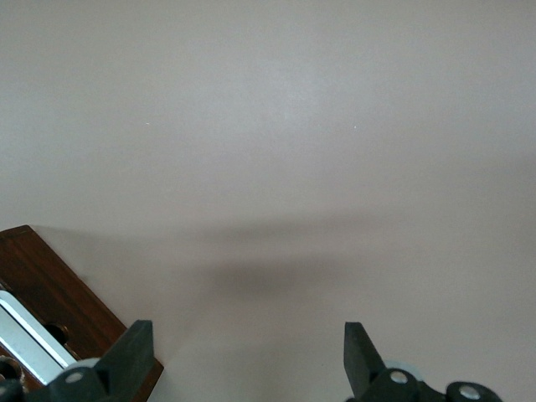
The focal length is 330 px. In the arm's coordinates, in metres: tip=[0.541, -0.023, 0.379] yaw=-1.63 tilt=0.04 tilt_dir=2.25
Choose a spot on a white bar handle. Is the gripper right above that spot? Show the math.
White bar handle: at (25, 334)
Where the gripper would land: (268, 192)
Offset right in the image ~ -0.310 m
Offset up in the image ~ -0.159 m
Image right, in the arm's axes = (cos(yaw), sin(yaw)) = (cos(-1.63), sin(-1.63)) = (-0.059, -0.998)
Image up, in the arm's axes = (-sin(yaw), cos(yaw)) = (0.998, -0.059)
Move = offset right * image right + offset up * image up = -0.310 * (-0.059, -0.998) + (-0.159) * (0.998, -0.059) = (-0.140, 0.319) m
Target = tip + move = (0.541, -0.023) + (-0.140, 0.319) = (0.401, 0.296) m
Distance to move = sqrt((-0.140)**2 + 0.319**2) = 0.348 m
Lined up (within 0.02 m)? 0.348 >= 0.02, so no
